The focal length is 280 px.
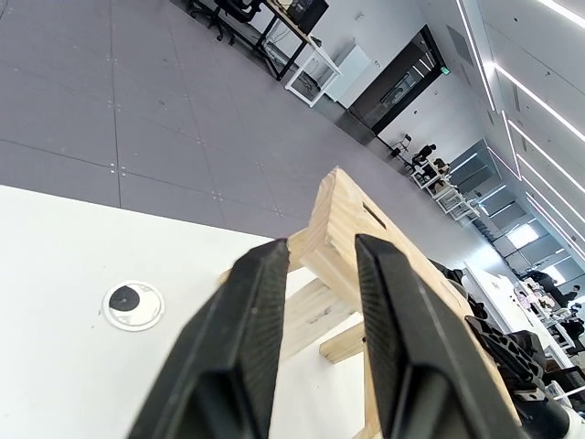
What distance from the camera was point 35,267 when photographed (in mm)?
285

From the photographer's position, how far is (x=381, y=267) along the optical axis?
6.9 centimetres

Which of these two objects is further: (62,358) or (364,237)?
(62,358)

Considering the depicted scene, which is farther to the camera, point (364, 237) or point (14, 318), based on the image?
point (14, 318)

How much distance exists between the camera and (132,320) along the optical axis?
32.0cm

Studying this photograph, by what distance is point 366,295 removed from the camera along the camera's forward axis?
7.8 cm

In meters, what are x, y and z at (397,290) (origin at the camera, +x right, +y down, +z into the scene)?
(0.020, 0.013, 0.064)

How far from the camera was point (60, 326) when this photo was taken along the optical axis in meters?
0.272

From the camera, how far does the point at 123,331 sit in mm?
307

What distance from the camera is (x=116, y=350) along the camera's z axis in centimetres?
29.1

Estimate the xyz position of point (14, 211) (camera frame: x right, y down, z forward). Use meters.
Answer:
(-0.324, -0.024, 0.300)

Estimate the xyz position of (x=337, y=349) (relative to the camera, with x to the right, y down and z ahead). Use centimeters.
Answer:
(5.1, 20.9, 49.5)

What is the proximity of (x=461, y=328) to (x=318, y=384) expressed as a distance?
0.455m

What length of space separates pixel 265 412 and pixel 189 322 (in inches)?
1.16

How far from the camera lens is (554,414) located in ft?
0.927

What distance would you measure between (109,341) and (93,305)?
4.5 cm

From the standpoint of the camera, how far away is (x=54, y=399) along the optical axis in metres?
0.237

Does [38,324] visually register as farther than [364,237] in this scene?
Yes

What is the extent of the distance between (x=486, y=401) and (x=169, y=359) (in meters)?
0.059

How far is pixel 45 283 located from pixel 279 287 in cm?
33.2

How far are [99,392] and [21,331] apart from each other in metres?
0.089
